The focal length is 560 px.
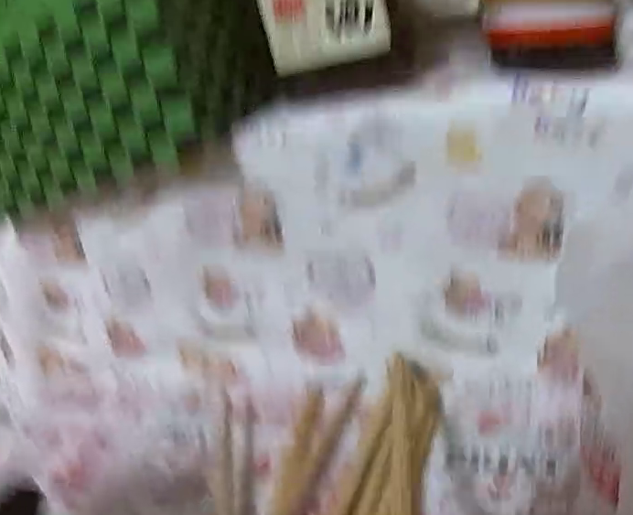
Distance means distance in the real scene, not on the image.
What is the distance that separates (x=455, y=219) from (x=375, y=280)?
0.170 ft

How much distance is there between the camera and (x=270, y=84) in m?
0.302

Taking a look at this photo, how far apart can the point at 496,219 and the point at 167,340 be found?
0.681ft

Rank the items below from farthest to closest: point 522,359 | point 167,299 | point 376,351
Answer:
point 167,299
point 376,351
point 522,359

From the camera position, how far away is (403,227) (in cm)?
25.4

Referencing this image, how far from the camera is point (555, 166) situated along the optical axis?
0.707ft

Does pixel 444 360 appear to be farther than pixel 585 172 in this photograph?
Yes

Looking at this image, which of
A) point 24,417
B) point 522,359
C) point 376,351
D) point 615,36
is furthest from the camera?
point 24,417

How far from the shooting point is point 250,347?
1.049ft

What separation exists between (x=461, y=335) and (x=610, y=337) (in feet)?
0.441

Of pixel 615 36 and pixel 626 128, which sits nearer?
pixel 626 128

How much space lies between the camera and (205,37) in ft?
0.800

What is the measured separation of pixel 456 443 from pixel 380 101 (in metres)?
0.156

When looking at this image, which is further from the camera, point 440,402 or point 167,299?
point 167,299

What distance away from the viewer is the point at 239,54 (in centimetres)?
27.2

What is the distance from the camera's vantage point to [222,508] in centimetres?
23.8

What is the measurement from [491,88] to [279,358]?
187mm

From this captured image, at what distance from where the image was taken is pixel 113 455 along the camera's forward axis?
11.85 inches

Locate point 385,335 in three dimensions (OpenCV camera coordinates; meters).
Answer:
(0.036, 0.040, 0.286)

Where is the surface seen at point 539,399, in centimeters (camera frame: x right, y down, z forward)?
(10.7, 6.6, 24.8)

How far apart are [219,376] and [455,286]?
0.161 metres

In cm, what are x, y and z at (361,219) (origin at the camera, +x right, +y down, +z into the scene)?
(2.0, -1.8, 25.9)

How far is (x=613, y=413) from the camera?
0.493 ft
